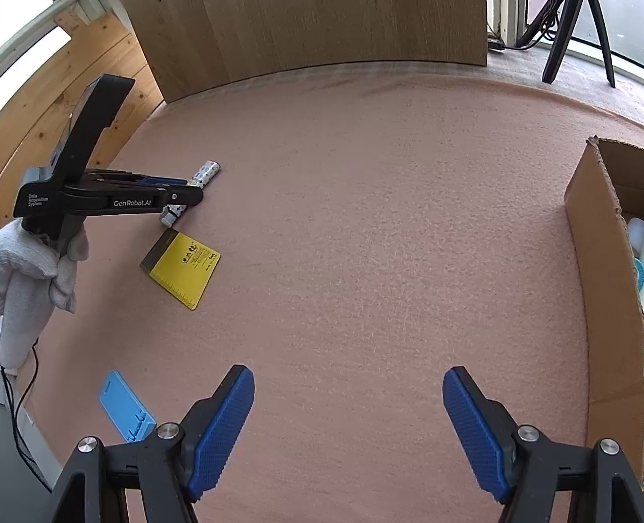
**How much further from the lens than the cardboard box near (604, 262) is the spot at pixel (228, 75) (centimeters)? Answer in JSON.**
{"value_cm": 28.1}

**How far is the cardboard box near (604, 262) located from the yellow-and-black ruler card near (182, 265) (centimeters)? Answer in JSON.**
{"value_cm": 28.3}

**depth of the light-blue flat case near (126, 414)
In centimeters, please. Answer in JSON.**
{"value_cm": 17.8}

